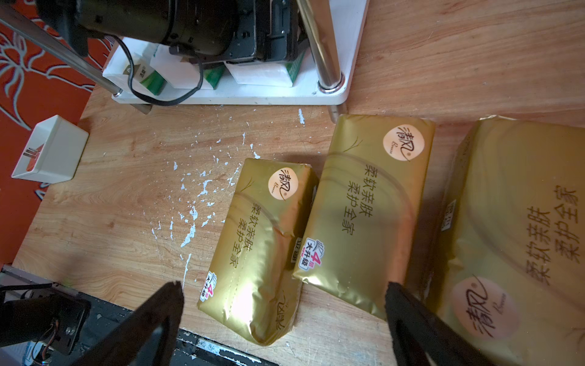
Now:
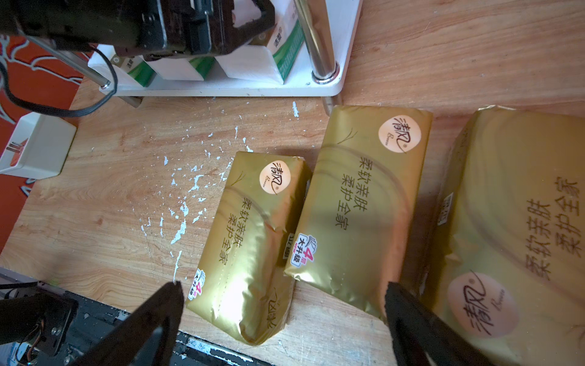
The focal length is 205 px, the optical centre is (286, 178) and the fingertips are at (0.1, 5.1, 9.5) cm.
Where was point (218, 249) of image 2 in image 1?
[228, 252]
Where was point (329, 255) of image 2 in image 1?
[336, 259]
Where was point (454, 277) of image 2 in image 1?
[457, 281]
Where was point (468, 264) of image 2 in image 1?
[470, 269]
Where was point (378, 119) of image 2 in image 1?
[383, 128]
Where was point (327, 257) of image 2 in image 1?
[335, 261]
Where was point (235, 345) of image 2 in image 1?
[244, 346]
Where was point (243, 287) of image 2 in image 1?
[253, 289]
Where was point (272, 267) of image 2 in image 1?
[280, 270]
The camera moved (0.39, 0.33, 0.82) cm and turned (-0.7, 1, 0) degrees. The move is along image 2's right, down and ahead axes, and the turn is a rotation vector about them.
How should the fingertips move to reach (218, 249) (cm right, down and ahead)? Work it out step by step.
In image 1: (228, 252)
Lens distortion: small
Without the rotation = (228, 252) rotated by (0.7, -1, 0) degrees = (224, 250)
Shift in x = 224 - 218 = 6 px, too small to triangulate
Depth ≈ 19.2 cm
Right of the camera ≈ -6.4 cm
Down from the camera ≈ 6.2 cm
Offset = (right, down, depth) - fingertips = (-6.4, 6.2, 19.2) - (0.1, 5.1, 9.5) = (-6.5, 1.1, 9.7) cm
Would closing now pinch that exact spot? no
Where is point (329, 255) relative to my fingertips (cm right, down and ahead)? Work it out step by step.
In image 1: (336, 259)
Lens distortion: small
Without the rotation = (336, 259) rotated by (0.7, -1, 0) degrees = (332, 256)
Shift in x = 332 - 329 = 3 px, too small to triangulate
Depth ≈ 15.8 cm
Right of the camera ≈ 3.3 cm
Down from the camera ≈ 5.5 cm
Offset = (right, down, depth) - fingertips = (3.3, 5.5, 15.8) - (0.1, 5.1, 9.5) = (3.2, 0.4, 6.3) cm
Would closing now pinch that exact spot? no
